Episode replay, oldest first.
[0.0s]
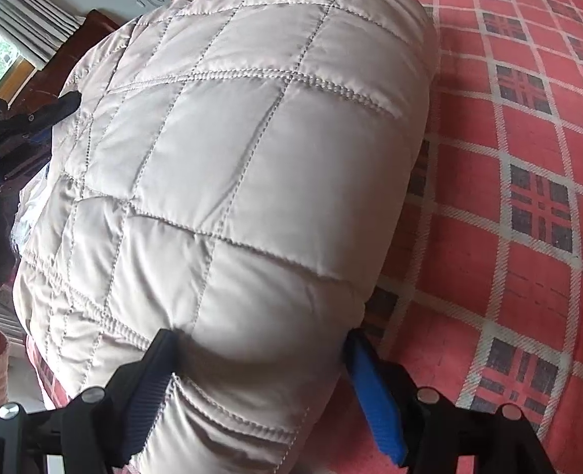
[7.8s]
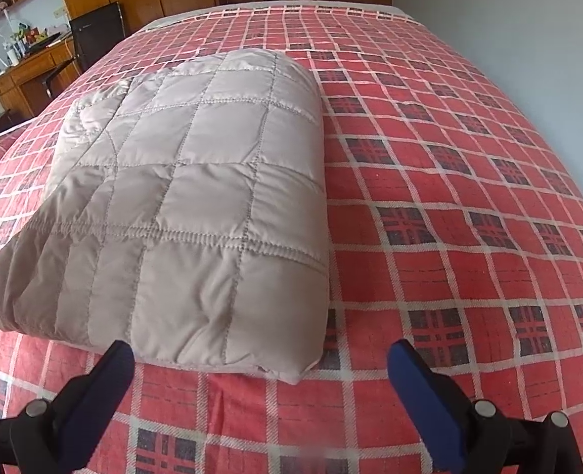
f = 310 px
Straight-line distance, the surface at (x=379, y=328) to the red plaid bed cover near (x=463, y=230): 12.7 cm.
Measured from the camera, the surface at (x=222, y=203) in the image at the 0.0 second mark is 13.3 cm away.
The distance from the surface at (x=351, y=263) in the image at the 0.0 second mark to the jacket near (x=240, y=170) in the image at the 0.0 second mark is 6.2 cm.
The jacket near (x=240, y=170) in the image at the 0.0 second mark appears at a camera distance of 13.3 cm.
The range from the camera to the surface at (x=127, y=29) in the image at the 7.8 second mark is 156.3 cm.
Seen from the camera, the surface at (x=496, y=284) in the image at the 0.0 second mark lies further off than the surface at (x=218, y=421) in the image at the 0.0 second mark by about 2.6 cm.
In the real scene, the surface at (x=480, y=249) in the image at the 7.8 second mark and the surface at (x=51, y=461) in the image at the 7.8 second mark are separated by 29.0 cm, point to point.
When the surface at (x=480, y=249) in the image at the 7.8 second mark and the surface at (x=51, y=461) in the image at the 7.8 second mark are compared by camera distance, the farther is the surface at (x=480, y=249) in the image at the 7.8 second mark.
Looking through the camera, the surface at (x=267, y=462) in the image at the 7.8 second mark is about 13.8 cm away.
